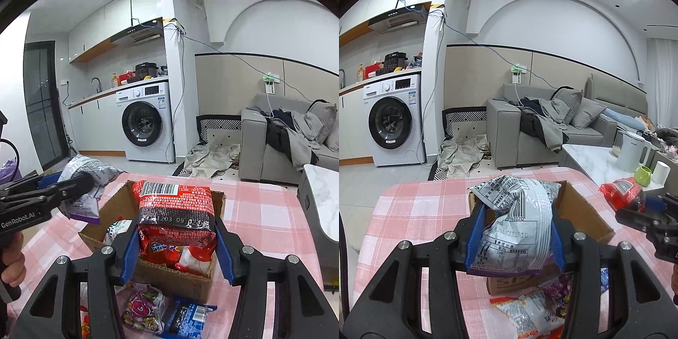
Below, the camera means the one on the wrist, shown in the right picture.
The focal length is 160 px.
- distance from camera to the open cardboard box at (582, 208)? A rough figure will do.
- 0.4 m
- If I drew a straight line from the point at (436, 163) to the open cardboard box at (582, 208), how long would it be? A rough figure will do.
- 2.0 m
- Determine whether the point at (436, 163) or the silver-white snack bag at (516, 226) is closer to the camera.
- the silver-white snack bag at (516, 226)
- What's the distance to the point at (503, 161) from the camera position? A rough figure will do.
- 2.0 m
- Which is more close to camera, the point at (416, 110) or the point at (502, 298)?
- the point at (502, 298)
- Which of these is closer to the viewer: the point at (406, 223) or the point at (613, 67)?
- the point at (406, 223)
